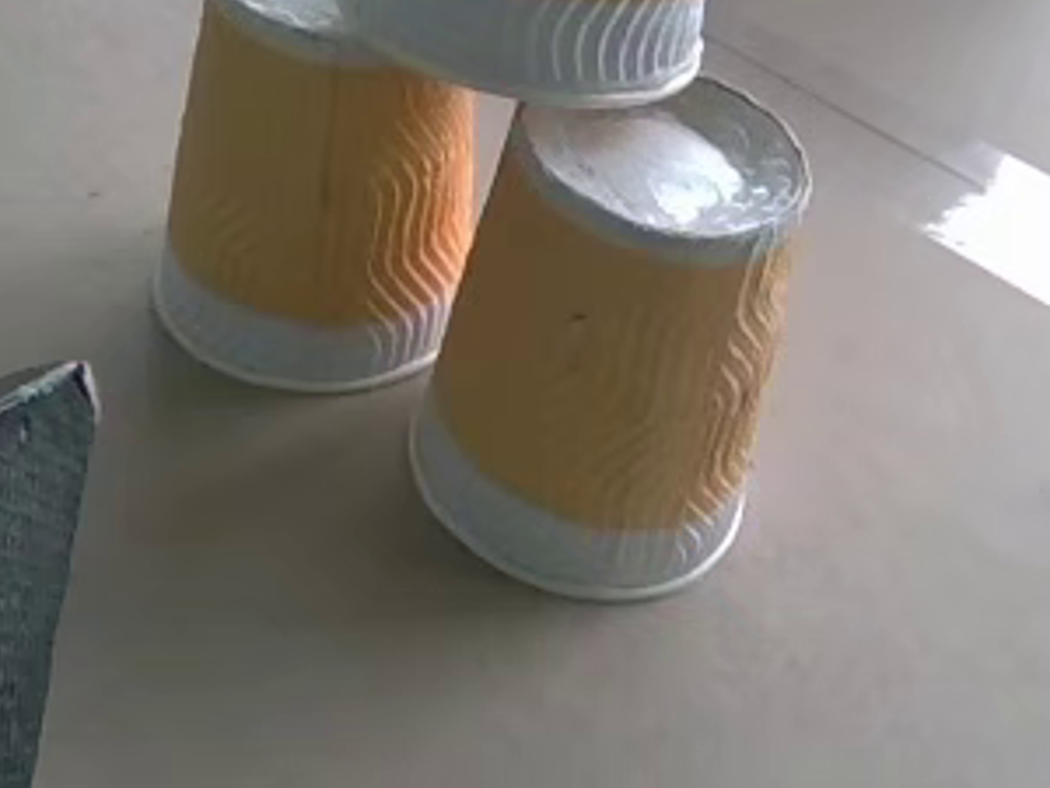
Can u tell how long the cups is 9.6 cm
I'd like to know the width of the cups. 5.9 cm
